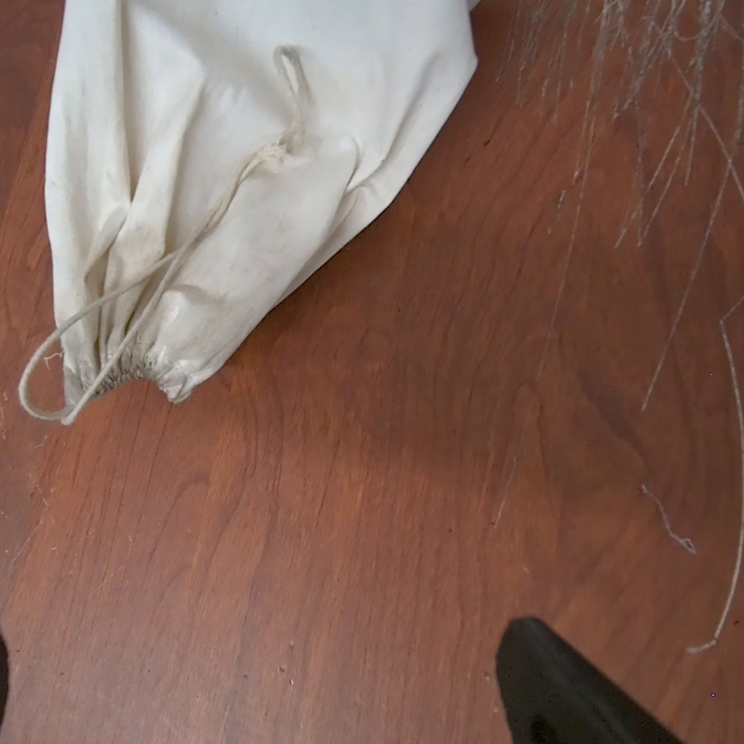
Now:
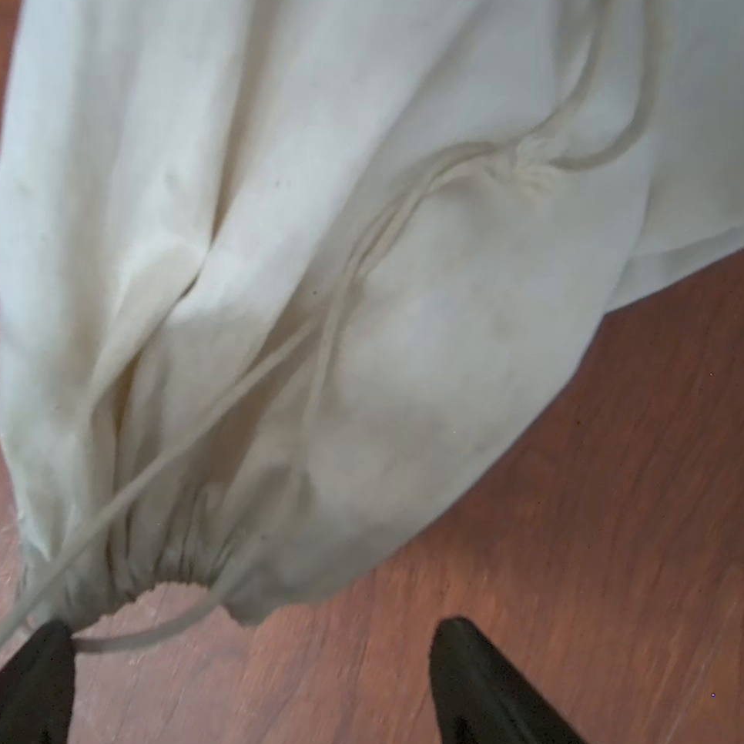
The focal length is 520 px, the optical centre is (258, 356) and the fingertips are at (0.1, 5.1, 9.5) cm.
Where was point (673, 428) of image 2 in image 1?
[462, 303]
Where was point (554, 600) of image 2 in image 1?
[401, 424]
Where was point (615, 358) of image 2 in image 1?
[417, 266]
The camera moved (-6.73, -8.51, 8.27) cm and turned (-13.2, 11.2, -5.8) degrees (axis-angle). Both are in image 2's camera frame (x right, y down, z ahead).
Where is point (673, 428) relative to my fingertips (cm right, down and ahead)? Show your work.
Same point in image 1: (462, 303)
Lens distortion: small
With the camera's turn undone = (462, 303) rotated by (13.2, -11.2, 5.8) degrees = (368, 199)
Shift in x = 368 - 673 = -305 px
Pixels from centre = 368 - 258 = 110 px
Depth = (focal length · move right - pixels from centre · move ahead) / shift = (520 · (-6.73) - 110 · 8.27) / (-305) = (-3499.6 - 909.7) / (-305) = -4409.3 / (-305) = 14.5 cm
Right of the camera ≈ 11.7 cm
Down from the camera ≈ 1.9 cm
Offset = (right, down, depth) - fingertips = (11.7, 1.9, 14.5) - (0.1, 5.1, 9.5) = (11.6, -3.2, 5.0) cm
Would closing now pinch that exact spot? no
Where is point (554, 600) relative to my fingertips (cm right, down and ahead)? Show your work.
Same point in image 1: (401, 424)
Lens distortion: small
With the camera's turn undone = (401, 424) rotated by (13.2, -11.2, 5.8) degrees = (294, 312)
Shift in y = 312 - 600 = -288 px
Pixels from centre = 312 - 356 = -44 px
Depth = (focal length · move down - pixels from centre · move ahead) / shift = (520 · (-8.51) - (-44) · 8.27) / (-288) = (-4425.2 - (-363.88)) / (-288) = -4061.32 / (-288) = 14.1 cm
Right of the camera ≈ 8.1 cm
Down from the camera ≈ 6.2 cm
Offset = (right, down, depth) - fingertips = (8.1, 6.2, 14.1) - (0.1, 5.1, 9.5) = (8.0, 1.1, 4.6) cm
Would closing now pinch that exact spot? no
